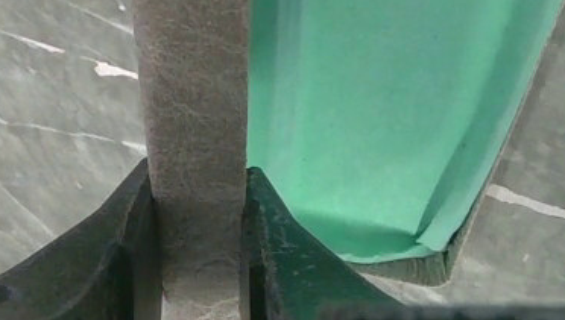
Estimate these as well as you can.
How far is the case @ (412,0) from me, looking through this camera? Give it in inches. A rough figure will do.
7 inches.
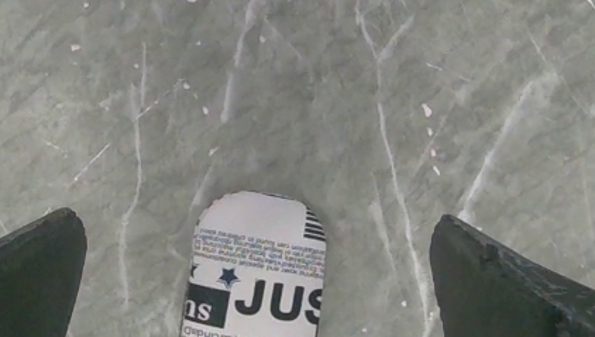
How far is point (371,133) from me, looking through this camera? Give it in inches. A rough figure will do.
12 inches.
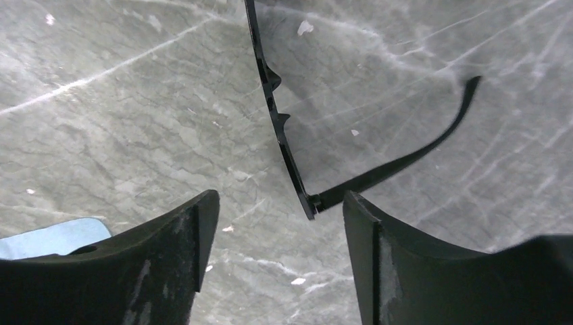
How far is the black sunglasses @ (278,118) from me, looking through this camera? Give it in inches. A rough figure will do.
8 inches.
